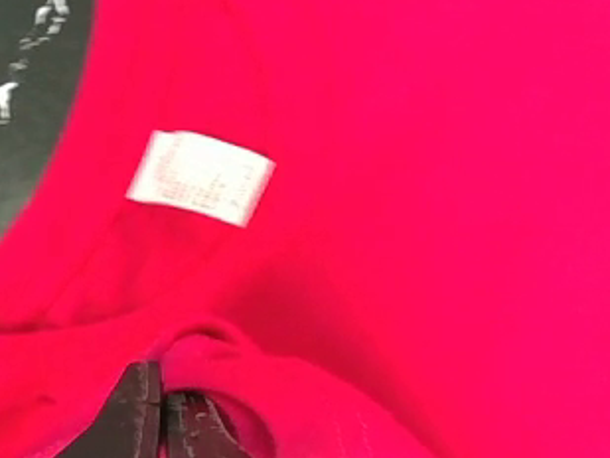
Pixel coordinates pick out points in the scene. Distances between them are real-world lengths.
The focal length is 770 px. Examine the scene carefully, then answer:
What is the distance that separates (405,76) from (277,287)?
3.11 inches

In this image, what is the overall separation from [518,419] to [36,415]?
0.158 metres

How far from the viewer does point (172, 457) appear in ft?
0.320

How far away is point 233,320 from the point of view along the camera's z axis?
25.0cm

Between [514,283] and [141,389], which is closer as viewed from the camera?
[141,389]

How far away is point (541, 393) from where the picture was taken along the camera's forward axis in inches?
10.40

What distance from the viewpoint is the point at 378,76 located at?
0.848 feet

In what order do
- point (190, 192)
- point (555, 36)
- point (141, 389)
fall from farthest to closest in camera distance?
point (555, 36) → point (190, 192) → point (141, 389)

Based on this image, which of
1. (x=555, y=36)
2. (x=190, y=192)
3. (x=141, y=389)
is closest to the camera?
(x=141, y=389)

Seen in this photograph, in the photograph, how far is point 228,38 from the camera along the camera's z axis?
24.9 cm

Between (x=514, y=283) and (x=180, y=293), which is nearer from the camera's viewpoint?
(x=180, y=293)

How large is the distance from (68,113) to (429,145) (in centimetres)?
11.8

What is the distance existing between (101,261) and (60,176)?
0.097ft

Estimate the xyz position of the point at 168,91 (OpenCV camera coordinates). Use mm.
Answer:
(-44, -44, 246)

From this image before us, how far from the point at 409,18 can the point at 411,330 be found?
10.0cm

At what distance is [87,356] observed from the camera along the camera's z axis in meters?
0.235

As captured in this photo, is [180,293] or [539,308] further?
[539,308]

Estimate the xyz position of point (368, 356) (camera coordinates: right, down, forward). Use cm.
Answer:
(2.0, 4.2, 25.8)

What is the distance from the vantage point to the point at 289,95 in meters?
0.250

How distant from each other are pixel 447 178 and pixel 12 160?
142 mm

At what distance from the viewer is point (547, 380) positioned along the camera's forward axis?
26.5 centimetres

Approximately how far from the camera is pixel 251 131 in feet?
0.810

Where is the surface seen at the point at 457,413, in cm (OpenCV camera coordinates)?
(5.0, 6.1, 26.1)
